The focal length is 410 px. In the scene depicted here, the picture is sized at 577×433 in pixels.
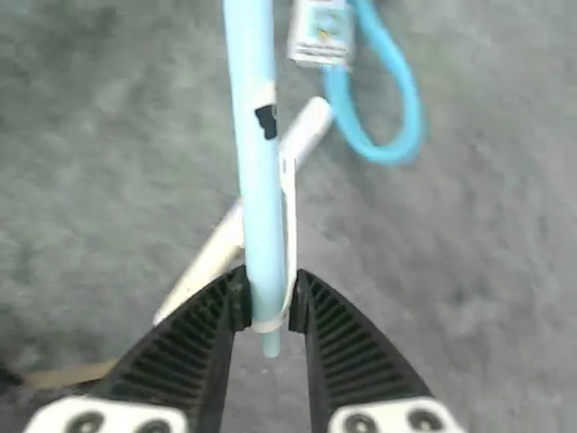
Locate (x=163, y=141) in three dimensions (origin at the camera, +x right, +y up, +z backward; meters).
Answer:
(-0.065, 0.037, -0.198)

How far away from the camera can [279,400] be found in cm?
23.3

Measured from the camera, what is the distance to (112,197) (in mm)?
199

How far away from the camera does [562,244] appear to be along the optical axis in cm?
24.1

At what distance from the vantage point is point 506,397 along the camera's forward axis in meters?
0.255

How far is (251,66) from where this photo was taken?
0.103 meters

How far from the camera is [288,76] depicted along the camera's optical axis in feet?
0.658

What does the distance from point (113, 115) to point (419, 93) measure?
0.501ft

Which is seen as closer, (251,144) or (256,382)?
(251,144)

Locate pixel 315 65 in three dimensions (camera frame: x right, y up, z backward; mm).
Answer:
(9, 75, -201)

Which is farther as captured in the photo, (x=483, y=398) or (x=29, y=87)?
(x=483, y=398)

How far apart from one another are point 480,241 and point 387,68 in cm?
11.0

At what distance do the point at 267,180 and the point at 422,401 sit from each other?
0.218ft

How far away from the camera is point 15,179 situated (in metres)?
0.191

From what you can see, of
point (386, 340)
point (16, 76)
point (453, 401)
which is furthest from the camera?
point (453, 401)

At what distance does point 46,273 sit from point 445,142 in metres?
0.216

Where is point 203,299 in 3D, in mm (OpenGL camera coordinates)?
(-26, -23, -111)

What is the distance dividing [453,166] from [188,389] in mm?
187

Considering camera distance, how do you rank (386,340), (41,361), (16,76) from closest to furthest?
(386,340) < (16,76) < (41,361)

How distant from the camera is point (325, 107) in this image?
0.198 meters

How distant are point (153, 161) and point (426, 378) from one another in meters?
0.198

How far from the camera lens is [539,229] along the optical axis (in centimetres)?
23.7

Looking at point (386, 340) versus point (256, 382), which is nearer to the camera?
point (386, 340)
